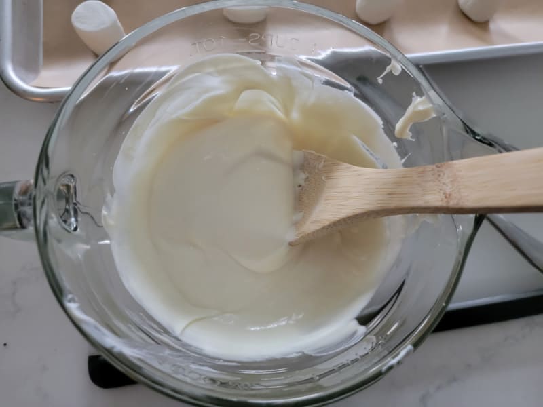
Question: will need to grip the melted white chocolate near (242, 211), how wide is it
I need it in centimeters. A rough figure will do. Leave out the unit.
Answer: 16

